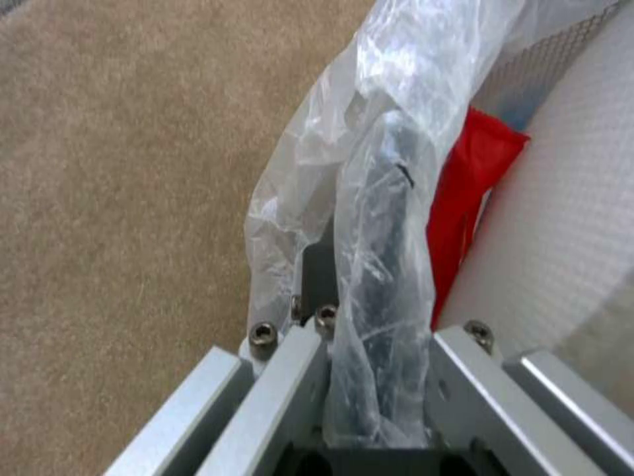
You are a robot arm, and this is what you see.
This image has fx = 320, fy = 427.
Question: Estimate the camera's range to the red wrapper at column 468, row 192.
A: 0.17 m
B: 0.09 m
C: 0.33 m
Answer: A

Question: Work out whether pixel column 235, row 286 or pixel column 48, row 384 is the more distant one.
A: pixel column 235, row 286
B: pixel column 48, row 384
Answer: A

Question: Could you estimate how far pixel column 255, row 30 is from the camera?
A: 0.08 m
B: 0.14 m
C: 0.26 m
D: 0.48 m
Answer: D

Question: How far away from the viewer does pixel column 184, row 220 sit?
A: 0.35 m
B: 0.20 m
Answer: A

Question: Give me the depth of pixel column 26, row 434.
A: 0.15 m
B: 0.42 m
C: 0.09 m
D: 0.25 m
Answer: D

